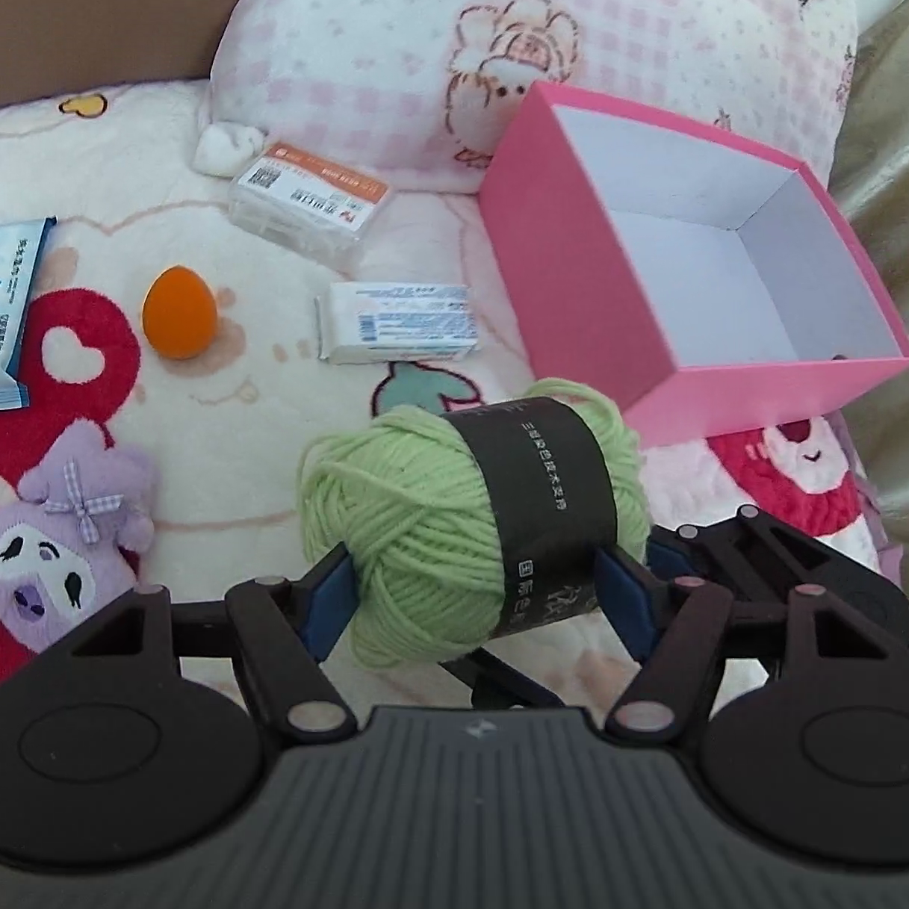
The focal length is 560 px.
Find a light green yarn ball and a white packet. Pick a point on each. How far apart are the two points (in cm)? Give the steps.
Light green yarn ball: at (413, 532), depth ≈ 12.9 cm
White packet: at (398, 323), depth ≈ 28.9 cm
Difference across the image ≈ 8.3 cm
Depth difference = 28.9 - 12.9 = 16.0 cm
Distance = sqrt(difference across the image^2 + depth difference^2) = sqrt(8.3^2 + 16.0^2) = 18.0 cm
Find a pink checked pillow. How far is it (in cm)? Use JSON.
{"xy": [435, 62], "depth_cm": 29.6}
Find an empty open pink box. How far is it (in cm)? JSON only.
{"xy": [622, 278], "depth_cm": 24.3}
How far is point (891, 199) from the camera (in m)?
0.58
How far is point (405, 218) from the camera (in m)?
0.34
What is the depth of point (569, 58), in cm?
33.0
